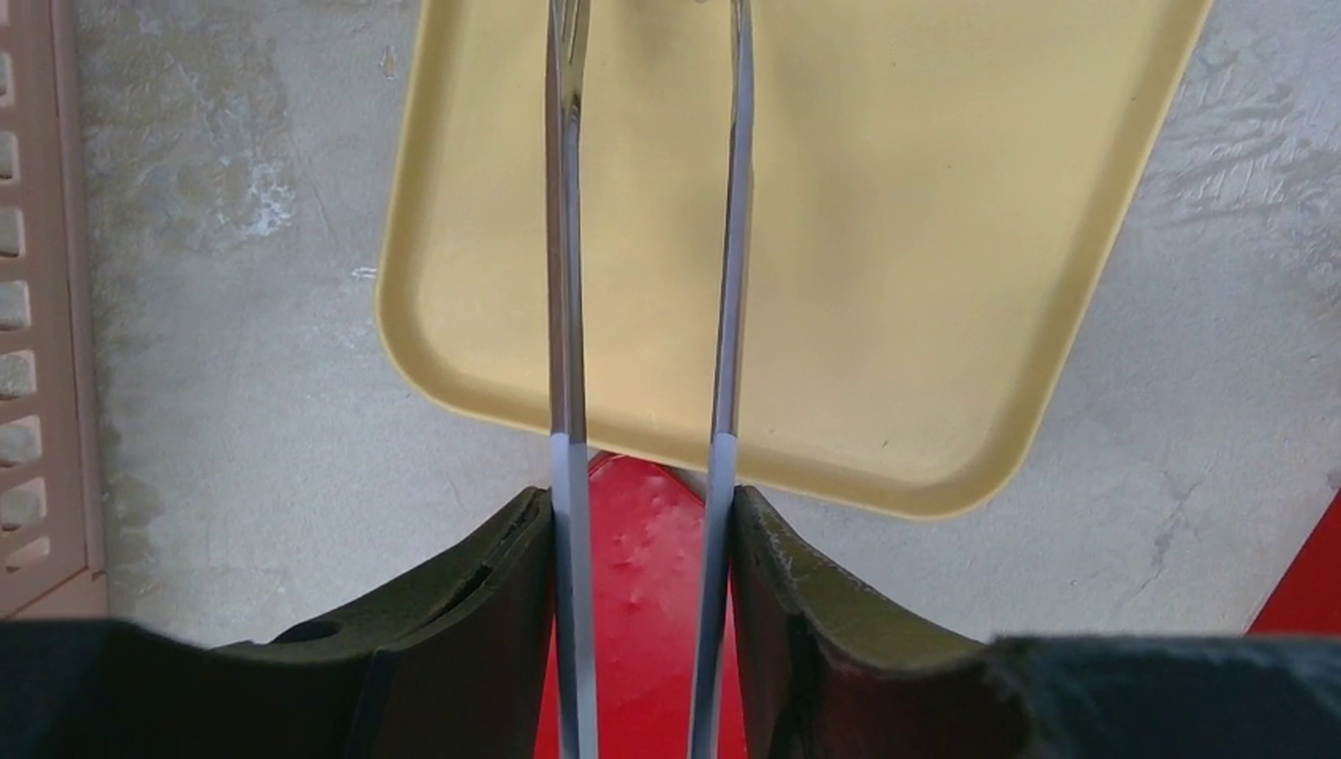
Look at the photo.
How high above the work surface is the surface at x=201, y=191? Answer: 0.0in
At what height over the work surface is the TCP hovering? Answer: 3.5in
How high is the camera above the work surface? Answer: 8.9in
